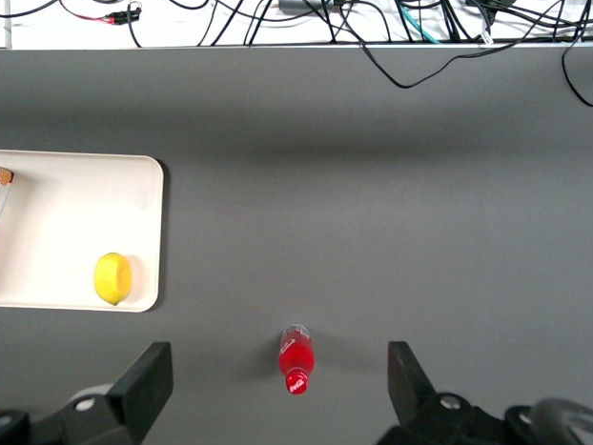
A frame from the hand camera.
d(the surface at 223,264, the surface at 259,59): 36.7 centimetres
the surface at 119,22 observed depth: 65.1 centimetres
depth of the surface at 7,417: 9.5 centimetres
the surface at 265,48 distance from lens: 64.9 centimetres
